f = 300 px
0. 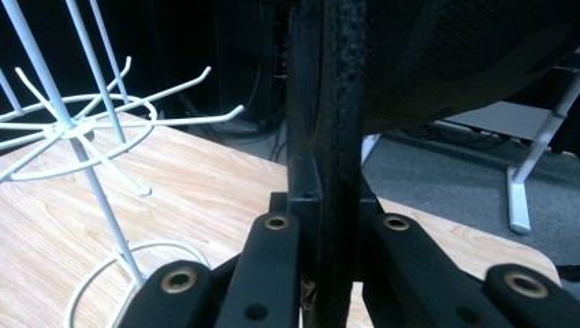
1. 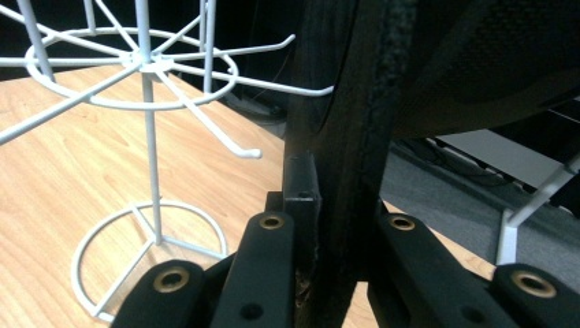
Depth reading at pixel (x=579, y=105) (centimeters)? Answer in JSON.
{"value_cm": 120.6}
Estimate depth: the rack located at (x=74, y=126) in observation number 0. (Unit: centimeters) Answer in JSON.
{"value_cm": 18.2}
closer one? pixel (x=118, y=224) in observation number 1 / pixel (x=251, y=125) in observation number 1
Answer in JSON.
{"value": "pixel (x=118, y=224) in observation number 1"}
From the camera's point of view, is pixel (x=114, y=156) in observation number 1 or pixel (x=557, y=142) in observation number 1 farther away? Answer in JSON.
{"value": "pixel (x=557, y=142) in observation number 1"}
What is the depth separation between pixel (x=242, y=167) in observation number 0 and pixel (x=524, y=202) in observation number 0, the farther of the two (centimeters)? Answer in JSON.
{"value_cm": 80.8}
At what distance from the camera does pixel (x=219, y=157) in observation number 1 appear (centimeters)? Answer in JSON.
{"value_cm": 43.2}
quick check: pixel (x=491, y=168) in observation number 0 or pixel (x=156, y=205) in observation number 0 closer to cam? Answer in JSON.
{"value": "pixel (x=156, y=205) in observation number 0"}
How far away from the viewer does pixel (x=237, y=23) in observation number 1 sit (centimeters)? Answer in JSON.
{"value_cm": 142.2}
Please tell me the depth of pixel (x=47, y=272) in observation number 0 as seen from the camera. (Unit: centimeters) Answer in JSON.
{"value_cm": 32.2}
